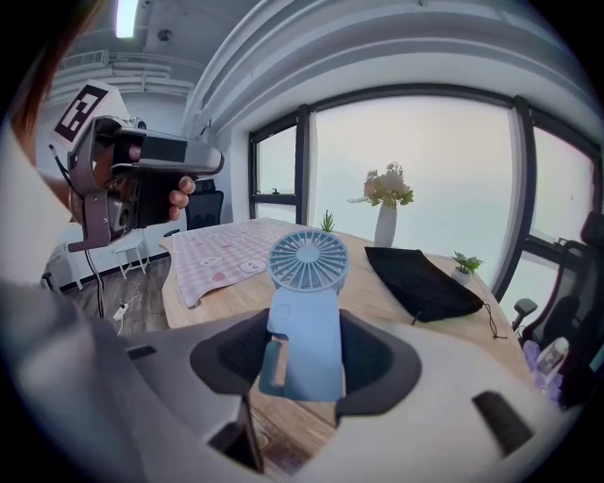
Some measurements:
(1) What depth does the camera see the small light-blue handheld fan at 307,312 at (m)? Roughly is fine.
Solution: Roughly 0.09 m
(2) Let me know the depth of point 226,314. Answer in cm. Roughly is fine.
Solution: Roughly 23 cm
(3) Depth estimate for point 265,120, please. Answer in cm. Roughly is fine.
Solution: Roughly 128 cm
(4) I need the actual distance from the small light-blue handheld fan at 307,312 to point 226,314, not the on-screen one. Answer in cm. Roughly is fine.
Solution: Roughly 23 cm
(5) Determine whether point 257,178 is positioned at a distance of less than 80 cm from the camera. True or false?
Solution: False
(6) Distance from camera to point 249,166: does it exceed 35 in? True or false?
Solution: True
